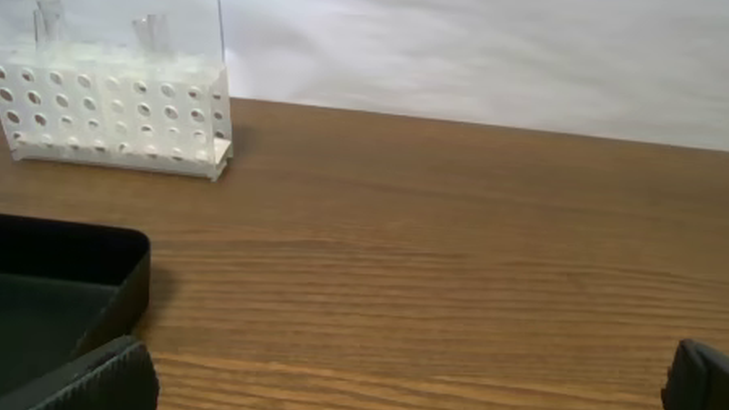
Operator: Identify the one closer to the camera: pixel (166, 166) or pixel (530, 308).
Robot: pixel (530, 308)
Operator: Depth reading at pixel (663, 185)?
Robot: roughly 0.532 metres
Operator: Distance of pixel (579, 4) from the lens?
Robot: roughly 0.547 metres
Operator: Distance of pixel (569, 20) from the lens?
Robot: roughly 0.558 metres
